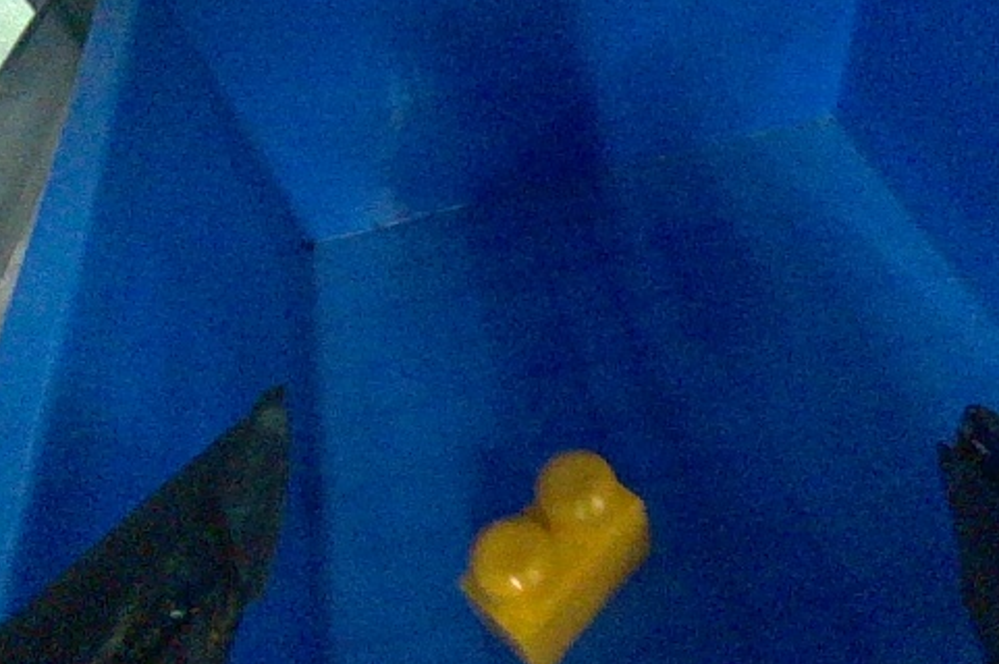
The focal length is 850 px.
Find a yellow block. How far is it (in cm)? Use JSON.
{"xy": [555, 559], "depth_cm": 27.4}
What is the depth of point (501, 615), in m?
0.268
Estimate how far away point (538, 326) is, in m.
0.403
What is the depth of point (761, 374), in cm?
36.9
